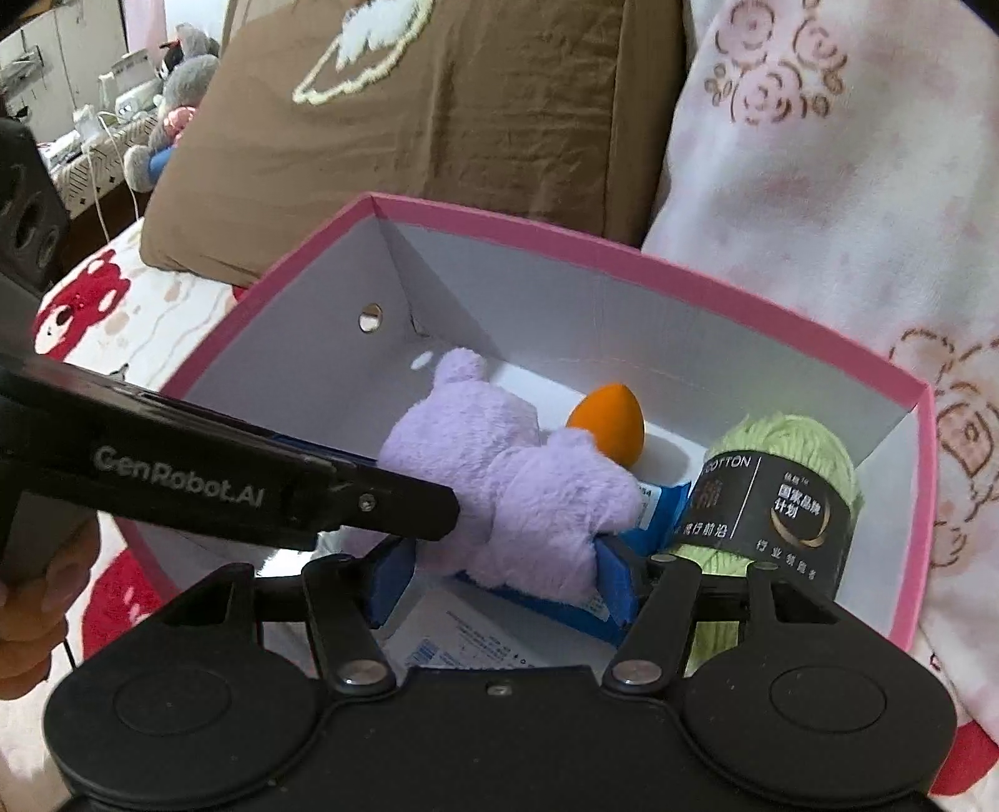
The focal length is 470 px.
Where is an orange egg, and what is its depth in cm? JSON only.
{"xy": [609, 413], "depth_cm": 19.9}
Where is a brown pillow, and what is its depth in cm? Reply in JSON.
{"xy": [532, 108], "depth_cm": 18.3}
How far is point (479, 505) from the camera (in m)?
0.136
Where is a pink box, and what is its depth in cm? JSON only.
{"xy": [570, 314], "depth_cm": 21.2}
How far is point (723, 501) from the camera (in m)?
0.151
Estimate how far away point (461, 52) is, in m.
0.178
